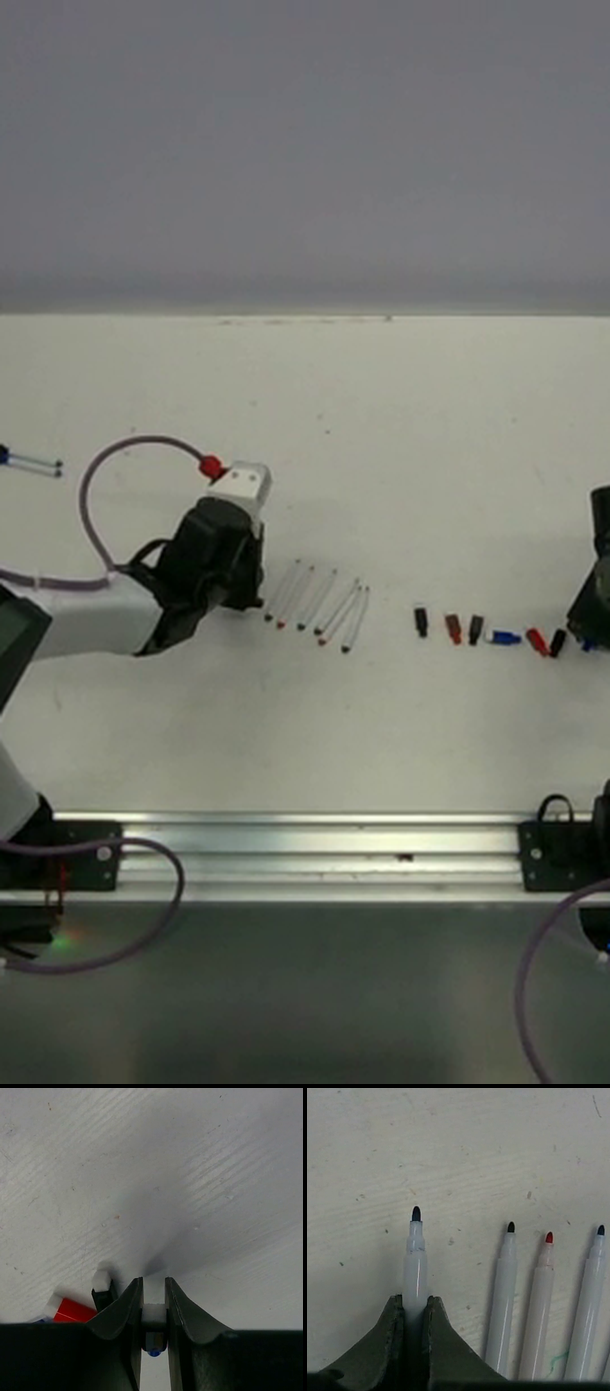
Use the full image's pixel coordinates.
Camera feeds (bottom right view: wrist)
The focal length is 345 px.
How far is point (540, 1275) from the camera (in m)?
0.161
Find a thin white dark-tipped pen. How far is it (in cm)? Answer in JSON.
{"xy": [414, 1263], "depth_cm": 13.7}
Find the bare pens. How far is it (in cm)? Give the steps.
Location: (587, 1305)
Opposite edges: (578, 1302), (599, 1305)
Size in the image = √((599 − 578)² + (1305 − 1302)²) = 21 px
Actual size ≈ 1.0 cm
Distance = focal length × actual size ÷ size in the image = 345 × 1.0 ÷ 21 = 16.4 cm
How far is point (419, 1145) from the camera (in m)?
0.155
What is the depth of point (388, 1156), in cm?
15.3
